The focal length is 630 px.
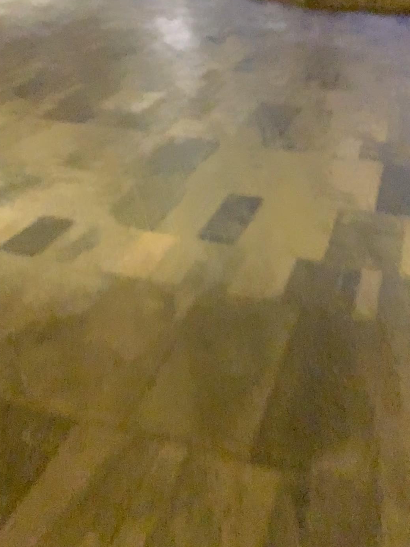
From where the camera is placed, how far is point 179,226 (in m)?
2.28

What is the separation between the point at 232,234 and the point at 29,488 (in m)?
1.19

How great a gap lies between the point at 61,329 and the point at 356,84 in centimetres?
308

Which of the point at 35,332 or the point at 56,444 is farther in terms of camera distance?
the point at 35,332

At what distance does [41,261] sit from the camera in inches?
80.9

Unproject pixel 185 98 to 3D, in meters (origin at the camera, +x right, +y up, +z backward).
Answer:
(-0.12, 1.06, -3.74)

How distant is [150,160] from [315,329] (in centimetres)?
138

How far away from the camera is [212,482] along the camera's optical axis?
1.31 metres

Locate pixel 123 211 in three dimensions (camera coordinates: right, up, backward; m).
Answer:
(-0.31, 0.24, -2.38)

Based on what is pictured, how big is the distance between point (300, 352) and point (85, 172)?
145cm

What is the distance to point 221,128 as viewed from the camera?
3260 millimetres

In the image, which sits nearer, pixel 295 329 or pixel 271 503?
pixel 271 503

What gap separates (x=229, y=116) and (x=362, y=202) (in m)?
1.21

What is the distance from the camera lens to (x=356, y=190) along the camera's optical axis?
8.54 feet

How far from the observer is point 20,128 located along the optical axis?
3.24m

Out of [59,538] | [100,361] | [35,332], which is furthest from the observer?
[35,332]

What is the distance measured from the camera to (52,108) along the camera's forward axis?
3579 mm

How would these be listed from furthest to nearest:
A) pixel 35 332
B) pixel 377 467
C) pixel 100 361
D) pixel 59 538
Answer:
pixel 35 332 → pixel 100 361 → pixel 377 467 → pixel 59 538

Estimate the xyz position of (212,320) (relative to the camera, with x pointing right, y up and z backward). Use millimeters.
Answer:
(21, -131, -1782)

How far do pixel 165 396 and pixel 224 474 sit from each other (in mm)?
255

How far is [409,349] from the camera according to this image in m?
1.69

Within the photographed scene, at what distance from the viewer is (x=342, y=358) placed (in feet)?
5.42

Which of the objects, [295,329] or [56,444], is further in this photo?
[295,329]
